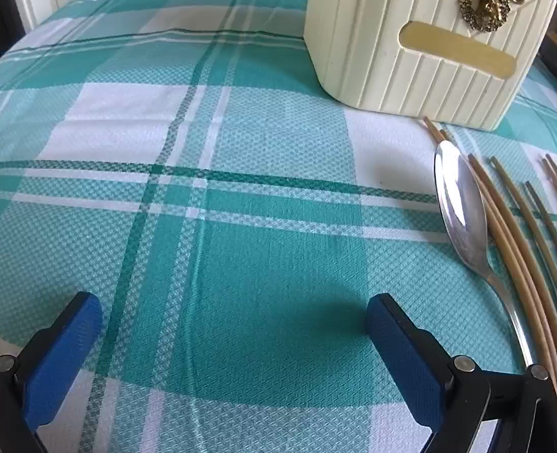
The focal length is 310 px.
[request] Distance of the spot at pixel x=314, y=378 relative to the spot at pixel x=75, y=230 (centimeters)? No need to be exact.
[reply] 12
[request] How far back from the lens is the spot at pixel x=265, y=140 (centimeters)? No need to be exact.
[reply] 16
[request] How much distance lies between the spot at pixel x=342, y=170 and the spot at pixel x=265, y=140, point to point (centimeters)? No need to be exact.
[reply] 4
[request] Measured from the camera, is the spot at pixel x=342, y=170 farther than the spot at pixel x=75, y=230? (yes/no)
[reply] yes
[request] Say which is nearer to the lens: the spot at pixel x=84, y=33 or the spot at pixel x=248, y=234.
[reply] spot at pixel x=248, y=234
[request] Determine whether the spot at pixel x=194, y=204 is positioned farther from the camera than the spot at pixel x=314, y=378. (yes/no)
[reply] yes
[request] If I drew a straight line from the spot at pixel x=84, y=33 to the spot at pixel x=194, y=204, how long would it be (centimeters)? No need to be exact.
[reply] 26
